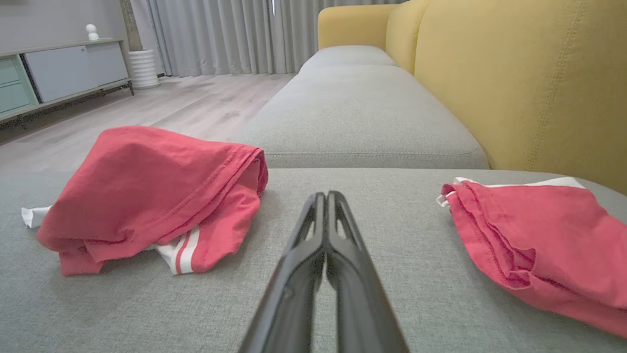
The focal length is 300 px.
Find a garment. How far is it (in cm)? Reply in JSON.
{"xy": [151, 196], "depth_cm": 25.7}
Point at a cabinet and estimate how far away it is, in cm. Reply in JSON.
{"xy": [4, 85], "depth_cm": 166.8}
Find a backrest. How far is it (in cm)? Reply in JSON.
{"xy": [573, 55], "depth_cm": 44.8}
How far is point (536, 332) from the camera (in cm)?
19.7
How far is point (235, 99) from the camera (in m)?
2.461
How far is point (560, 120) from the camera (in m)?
0.490
